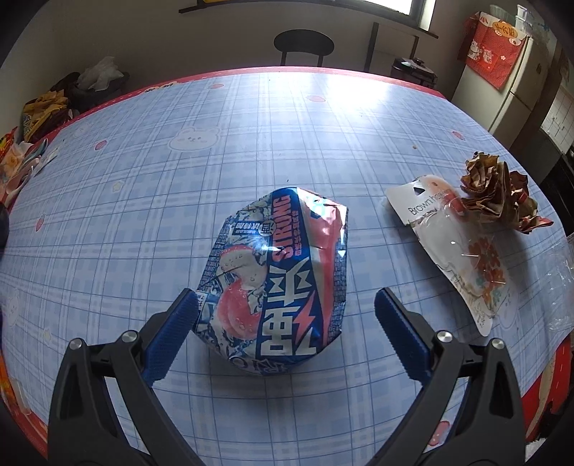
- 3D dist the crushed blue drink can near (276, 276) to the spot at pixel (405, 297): 10 centimeters
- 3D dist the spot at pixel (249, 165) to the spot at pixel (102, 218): 17 centimeters
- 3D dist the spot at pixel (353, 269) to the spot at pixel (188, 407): 15 centimeters
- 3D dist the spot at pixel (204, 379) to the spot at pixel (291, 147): 22 centimeters
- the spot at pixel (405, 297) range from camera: 14 centimeters
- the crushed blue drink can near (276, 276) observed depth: 11 centimeters
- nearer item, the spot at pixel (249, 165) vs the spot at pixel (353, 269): the spot at pixel (353, 269)
